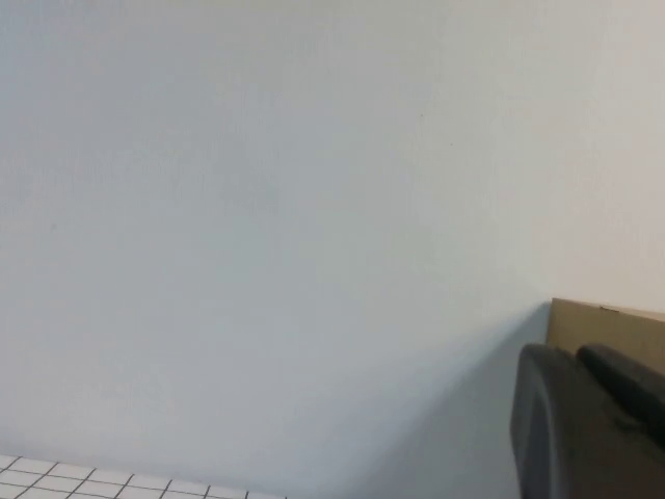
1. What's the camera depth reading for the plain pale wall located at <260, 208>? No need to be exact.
Roughly 72 cm
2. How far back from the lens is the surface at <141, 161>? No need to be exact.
Roughly 71 cm
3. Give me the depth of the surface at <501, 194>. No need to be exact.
Roughly 71 cm
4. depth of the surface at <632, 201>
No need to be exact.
Roughly 70 cm
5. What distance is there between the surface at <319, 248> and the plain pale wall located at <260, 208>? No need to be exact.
Roughly 8 cm
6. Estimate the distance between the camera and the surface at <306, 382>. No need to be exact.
Roughly 75 cm
